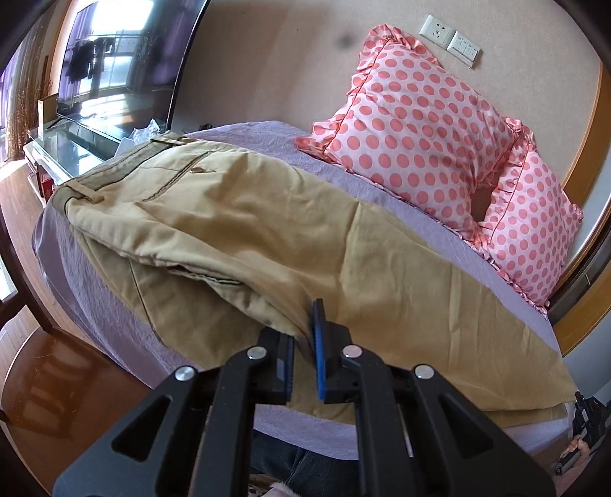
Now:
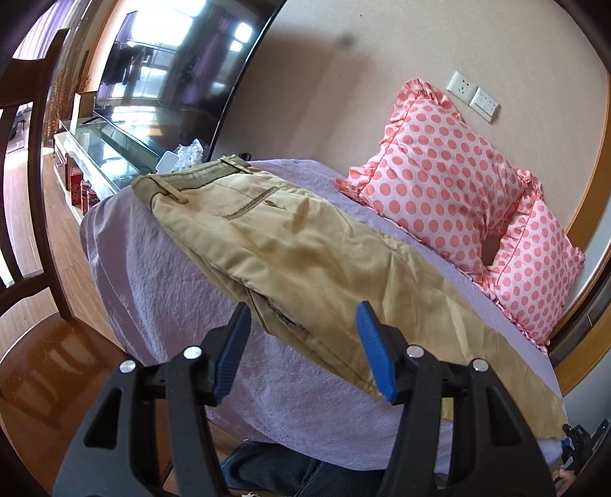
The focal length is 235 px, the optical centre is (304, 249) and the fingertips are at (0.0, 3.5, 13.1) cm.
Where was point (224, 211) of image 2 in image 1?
[141, 197]
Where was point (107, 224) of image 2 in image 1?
[43, 237]
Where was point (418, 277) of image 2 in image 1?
[391, 241]
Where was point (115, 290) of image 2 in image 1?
[66, 300]
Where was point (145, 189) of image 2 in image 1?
[60, 198]
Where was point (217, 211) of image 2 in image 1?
[132, 199]
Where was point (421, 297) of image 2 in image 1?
[398, 259]
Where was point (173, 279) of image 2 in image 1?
[94, 286]
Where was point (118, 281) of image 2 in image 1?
[65, 291]
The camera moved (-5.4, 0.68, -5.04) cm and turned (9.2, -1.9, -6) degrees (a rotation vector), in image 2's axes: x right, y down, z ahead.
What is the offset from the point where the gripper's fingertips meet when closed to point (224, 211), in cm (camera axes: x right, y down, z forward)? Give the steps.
Same point in image 1: (141, 197)
Lens distortion: too large to triangulate
Depth ~ 19.8 cm
Right of the camera ~ -7.1 cm
Down from the camera ~ -3.3 cm
Offset = (right, down, depth) - fingertips = (-7.1, -3.3, 19.8) - (0.0, 3.5, 13.1) = (-7.1, -6.8, 6.7) cm
Between the fingers? no
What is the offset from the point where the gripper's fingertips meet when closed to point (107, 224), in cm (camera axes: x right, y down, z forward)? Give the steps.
Same point in image 1: (43, 237)
Lens distortion: too large to triangulate
Depth ~ 18.4 cm
Right of the camera ~ -21.3 cm
Down from the camera ~ -2.7 cm
Offset = (right, down, depth) - fingertips = (-21.3, -2.7, 18.4) - (0.0, 3.5, 13.1) = (-21.3, -6.2, 5.3) cm
Between the fingers? no
